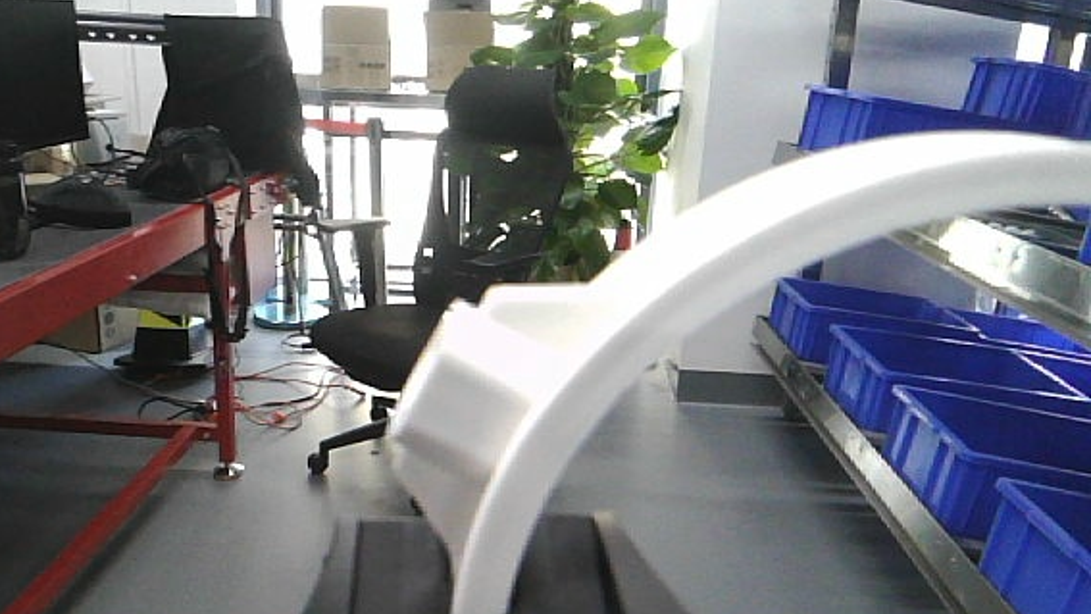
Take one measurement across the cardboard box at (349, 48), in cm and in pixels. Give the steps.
True size ≈ 23.3 cm
Edge pixels: (324, 48), (389, 48)
Apparent size = 389 − 324 = 65 px
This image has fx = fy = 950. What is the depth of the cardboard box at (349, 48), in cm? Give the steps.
Distance from the camera = focal length × true size ÷ apparent size = 950 × 23.3 ÷ 65 = 340.5 cm
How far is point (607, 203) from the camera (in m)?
3.215
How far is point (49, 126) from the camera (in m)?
2.065
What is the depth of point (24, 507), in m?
2.386
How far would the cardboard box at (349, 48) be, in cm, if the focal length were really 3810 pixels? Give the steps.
Distance from the camera = focal length × true size ÷ apparent size = 3810 × 23.3 ÷ 65 = 1365.7 cm
